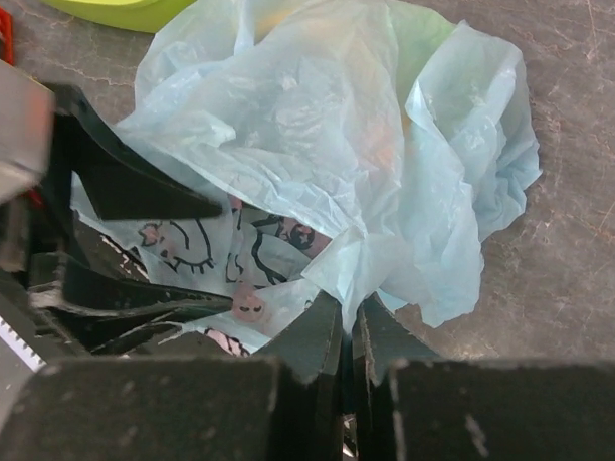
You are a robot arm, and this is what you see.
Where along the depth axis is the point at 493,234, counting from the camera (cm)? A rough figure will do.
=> About 32 cm
